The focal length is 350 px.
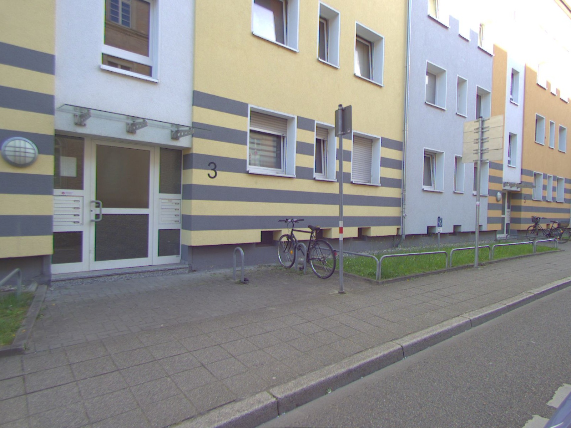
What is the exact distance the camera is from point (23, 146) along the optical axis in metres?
4.99

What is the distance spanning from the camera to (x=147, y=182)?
257 inches

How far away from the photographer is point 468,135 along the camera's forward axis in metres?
8.62

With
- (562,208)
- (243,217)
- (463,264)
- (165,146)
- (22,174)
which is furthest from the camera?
(562,208)

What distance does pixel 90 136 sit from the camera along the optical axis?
5951mm

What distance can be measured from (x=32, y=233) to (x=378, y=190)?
26.2ft

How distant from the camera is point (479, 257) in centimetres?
830

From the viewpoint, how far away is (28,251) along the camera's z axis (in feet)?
16.9

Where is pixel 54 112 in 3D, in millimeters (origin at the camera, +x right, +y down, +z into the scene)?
(-3323, -1413, 5263)

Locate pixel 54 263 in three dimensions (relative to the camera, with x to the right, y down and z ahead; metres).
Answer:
(-3.62, 0.75, 5.74)

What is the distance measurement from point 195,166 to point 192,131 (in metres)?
0.85

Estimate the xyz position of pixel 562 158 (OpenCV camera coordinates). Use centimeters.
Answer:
(1533, -298, 1882)

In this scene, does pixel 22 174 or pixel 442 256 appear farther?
pixel 442 256

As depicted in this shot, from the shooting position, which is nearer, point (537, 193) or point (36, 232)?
point (36, 232)

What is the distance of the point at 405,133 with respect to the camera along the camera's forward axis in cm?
1066

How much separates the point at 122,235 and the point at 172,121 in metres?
2.13

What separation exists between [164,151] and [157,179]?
21.1 inches

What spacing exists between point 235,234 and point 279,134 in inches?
105

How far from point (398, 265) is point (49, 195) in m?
6.16

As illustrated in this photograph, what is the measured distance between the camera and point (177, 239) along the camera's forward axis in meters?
6.98

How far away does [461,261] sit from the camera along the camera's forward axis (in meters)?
8.46

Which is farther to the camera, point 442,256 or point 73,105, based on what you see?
point 442,256

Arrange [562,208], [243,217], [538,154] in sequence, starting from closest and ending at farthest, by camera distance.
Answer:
[243,217] < [538,154] < [562,208]
